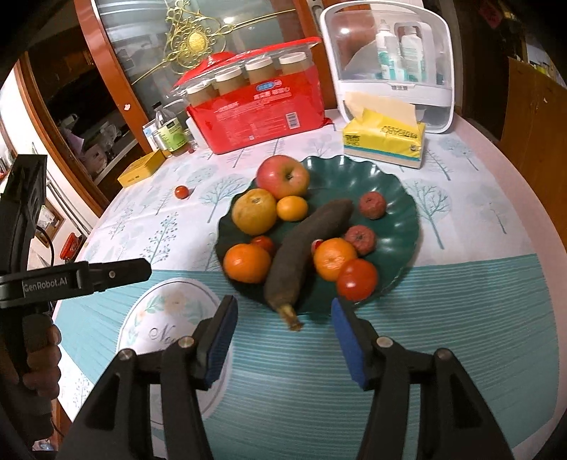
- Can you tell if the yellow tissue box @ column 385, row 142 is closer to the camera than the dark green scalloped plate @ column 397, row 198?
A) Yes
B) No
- B
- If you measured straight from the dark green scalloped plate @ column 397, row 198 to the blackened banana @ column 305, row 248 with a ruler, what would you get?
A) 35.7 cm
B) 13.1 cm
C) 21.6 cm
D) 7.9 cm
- B
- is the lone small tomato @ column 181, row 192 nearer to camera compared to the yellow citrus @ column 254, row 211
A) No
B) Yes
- A
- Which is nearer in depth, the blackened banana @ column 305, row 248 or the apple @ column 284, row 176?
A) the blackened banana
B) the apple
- A
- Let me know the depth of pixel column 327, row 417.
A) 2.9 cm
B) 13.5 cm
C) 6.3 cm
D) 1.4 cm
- B
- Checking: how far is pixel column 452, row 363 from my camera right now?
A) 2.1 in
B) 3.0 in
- A
